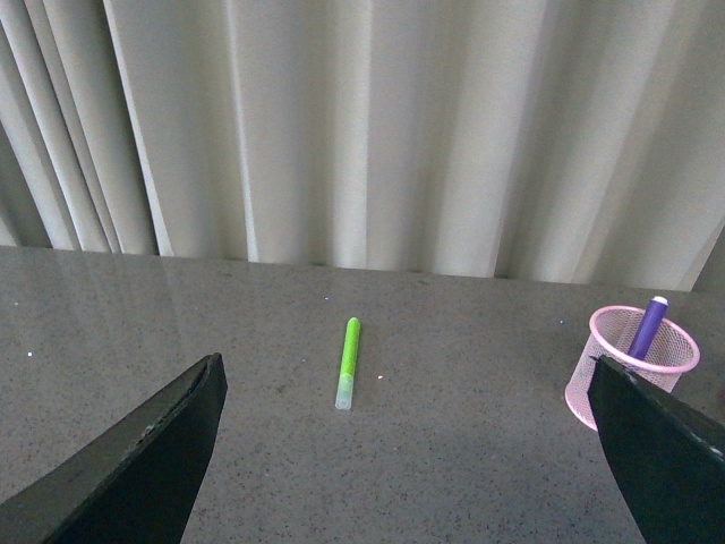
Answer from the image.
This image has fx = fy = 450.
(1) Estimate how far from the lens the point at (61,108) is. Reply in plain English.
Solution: About 22.0 in from the camera.
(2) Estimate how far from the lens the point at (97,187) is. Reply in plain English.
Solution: About 24.4 in from the camera.
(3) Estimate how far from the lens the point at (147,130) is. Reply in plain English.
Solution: About 22.2 in from the camera.
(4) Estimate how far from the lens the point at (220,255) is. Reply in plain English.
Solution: About 28.3 in from the camera.
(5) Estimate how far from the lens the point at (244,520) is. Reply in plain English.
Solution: About 13.5 in from the camera.
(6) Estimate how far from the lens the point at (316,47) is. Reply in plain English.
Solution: About 21.3 in from the camera.
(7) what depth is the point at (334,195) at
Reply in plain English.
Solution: About 25.2 in.
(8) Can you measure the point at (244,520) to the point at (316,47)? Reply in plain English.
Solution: It's about 19.9 in.
